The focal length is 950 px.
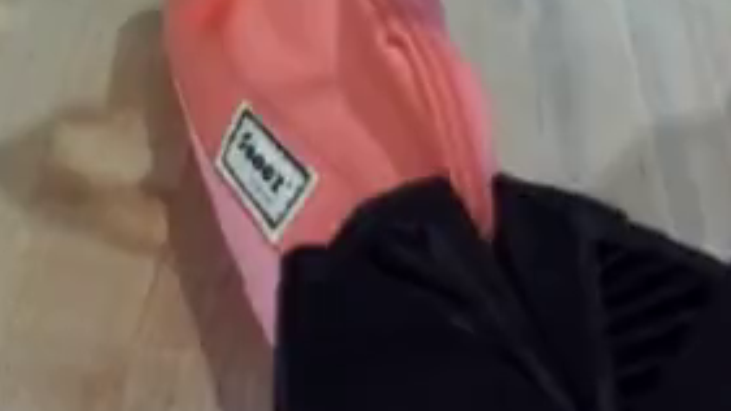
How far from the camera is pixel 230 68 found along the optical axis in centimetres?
22.7

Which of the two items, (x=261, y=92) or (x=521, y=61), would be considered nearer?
(x=261, y=92)

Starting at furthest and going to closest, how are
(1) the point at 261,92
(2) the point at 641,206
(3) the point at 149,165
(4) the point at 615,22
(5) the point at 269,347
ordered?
(4) the point at 615,22
(2) the point at 641,206
(3) the point at 149,165
(5) the point at 269,347
(1) the point at 261,92

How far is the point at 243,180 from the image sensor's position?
0.224 m

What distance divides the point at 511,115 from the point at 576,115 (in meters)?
0.032

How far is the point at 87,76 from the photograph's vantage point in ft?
1.141

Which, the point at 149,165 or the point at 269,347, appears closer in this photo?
the point at 269,347

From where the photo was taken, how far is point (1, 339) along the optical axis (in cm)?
27.0

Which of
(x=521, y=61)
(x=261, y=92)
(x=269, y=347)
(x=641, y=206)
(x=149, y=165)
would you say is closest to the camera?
(x=261, y=92)

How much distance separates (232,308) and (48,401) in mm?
65

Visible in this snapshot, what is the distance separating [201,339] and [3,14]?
16.2 centimetres

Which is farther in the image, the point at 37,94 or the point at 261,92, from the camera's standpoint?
the point at 37,94

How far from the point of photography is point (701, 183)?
16.23 inches

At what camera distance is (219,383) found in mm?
283

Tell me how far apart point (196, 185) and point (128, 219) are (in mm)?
29

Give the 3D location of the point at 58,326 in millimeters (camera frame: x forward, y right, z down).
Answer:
(278, -92, 36)

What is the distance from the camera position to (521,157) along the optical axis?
391 millimetres

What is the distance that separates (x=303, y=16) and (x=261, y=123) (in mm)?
27

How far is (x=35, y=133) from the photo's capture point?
1.059ft

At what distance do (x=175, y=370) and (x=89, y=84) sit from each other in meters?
0.123

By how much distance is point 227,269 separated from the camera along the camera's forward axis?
31.2 cm

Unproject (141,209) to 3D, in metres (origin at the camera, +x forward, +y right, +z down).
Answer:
(0.315, -0.076, 0.001)

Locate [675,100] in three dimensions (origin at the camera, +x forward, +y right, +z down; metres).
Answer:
(0.448, 0.139, -0.049)
